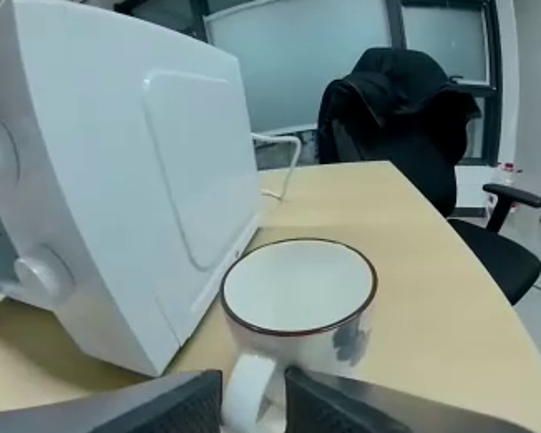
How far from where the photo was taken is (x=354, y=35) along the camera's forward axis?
1978 mm

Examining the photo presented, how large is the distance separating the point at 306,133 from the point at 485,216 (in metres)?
1.808

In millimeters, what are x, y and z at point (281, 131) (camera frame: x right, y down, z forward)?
(110, -843, 2463)

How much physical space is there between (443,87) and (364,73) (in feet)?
1.032

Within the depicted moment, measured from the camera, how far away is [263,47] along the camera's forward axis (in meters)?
2.177

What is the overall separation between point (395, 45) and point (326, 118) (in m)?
1.827

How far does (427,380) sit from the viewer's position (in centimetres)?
15.5

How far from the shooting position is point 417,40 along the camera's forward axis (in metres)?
1.850

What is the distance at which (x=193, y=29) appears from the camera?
86.51 inches

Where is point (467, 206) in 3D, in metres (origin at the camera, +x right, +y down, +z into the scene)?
(1.757, -0.131, 1.952)

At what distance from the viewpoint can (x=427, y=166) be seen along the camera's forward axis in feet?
2.941

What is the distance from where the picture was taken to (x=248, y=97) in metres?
2.389

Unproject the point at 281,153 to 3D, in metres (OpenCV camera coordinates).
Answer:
(0.115, -0.666, 2.632)

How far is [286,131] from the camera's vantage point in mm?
2455

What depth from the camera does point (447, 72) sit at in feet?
6.183

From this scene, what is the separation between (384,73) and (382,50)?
0.344ft
